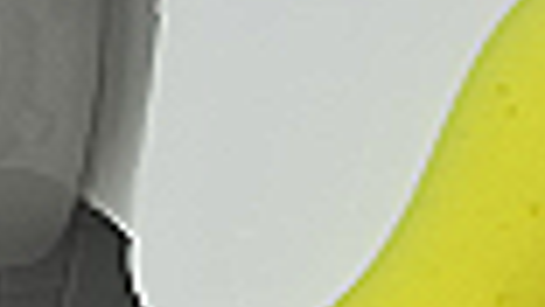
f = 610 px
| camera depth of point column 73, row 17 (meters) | 0.496 |
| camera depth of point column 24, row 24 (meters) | 0.475 |
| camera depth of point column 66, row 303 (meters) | 0.753 |
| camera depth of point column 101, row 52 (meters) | 0.518 |
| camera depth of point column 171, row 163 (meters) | 0.391 |
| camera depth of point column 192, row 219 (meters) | 0.376 |
